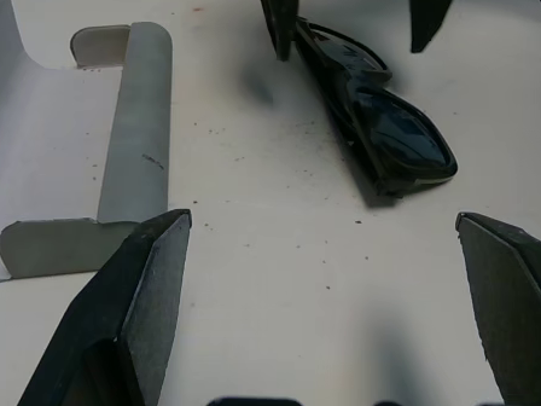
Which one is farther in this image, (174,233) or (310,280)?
(310,280)

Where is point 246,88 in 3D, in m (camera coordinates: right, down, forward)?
(-0.012, -0.063, 0.259)

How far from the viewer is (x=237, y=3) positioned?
13.33 inches

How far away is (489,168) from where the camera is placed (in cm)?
21.0

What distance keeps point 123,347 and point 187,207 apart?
12.2 cm

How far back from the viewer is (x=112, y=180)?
172mm

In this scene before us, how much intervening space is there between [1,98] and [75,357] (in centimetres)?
19.6

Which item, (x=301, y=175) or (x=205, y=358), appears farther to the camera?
(x=301, y=175)

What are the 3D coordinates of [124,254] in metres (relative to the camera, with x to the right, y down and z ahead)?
(-0.029, 0.010, 0.095)

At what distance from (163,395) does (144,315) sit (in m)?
0.07

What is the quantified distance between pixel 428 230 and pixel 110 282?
134 mm

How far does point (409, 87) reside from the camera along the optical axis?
25.8cm

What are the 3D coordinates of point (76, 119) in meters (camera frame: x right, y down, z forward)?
(-0.098, -0.042, 0.238)

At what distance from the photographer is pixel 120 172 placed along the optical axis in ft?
0.57

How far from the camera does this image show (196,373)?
0.15m

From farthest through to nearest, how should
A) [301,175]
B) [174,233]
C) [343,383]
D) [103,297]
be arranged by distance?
[301,175] > [343,383] > [174,233] > [103,297]

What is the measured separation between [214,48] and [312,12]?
0.08 meters

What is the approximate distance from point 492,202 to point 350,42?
0.479 feet

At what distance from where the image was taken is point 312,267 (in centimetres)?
17.5

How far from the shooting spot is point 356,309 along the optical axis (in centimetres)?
16.3

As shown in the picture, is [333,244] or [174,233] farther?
[333,244]

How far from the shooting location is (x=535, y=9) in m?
0.33

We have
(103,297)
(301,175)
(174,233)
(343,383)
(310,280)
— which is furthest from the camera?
(301,175)
